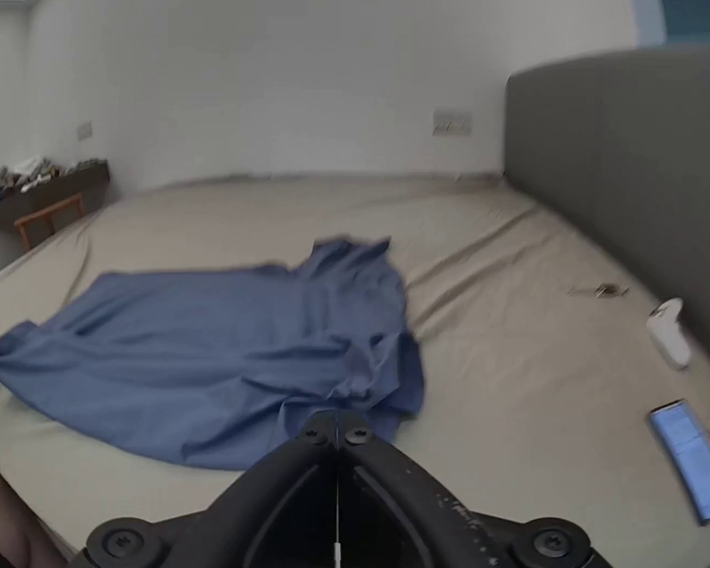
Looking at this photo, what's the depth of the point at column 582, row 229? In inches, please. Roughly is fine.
27
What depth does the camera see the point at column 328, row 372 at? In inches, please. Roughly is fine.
13
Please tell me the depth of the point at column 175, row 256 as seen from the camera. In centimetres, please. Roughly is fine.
63
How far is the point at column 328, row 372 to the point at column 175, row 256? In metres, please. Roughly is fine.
0.52
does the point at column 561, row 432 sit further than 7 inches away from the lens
Yep
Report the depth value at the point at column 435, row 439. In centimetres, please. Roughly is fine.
26
